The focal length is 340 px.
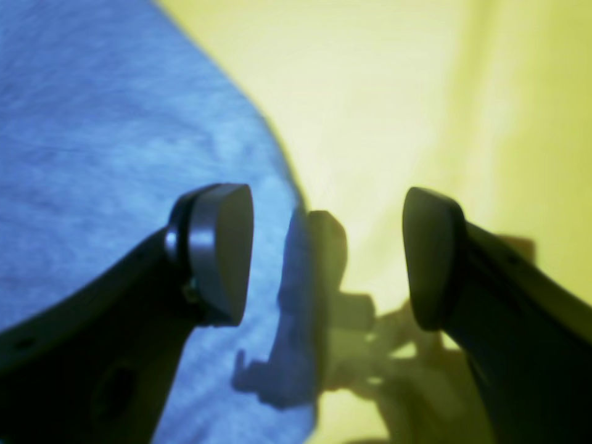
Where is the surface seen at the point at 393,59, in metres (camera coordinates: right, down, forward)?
(0.054, -0.089, 0.182)

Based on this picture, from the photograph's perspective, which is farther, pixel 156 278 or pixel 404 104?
pixel 404 104

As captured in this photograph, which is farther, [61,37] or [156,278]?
[61,37]

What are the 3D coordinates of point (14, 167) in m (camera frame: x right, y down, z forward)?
(-0.172, -0.033, 0.220)

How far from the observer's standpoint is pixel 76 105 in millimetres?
215

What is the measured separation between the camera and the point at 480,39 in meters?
0.173

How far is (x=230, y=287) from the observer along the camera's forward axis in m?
0.092

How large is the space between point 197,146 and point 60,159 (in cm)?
8.7

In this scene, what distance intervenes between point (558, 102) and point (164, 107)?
217mm

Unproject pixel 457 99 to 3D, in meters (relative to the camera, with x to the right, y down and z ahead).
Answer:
(0.087, -0.065, 0.174)

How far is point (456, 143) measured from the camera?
0.566ft

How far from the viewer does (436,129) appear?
175 millimetres

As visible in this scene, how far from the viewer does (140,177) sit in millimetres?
205

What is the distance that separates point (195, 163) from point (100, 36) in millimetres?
103

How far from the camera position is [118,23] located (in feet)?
0.704

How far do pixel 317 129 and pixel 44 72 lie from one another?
0.574ft

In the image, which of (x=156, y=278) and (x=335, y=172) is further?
(x=335, y=172)

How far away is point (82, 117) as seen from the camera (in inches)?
8.41

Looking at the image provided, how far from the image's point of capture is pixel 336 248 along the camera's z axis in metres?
0.181

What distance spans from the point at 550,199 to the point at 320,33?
153 millimetres
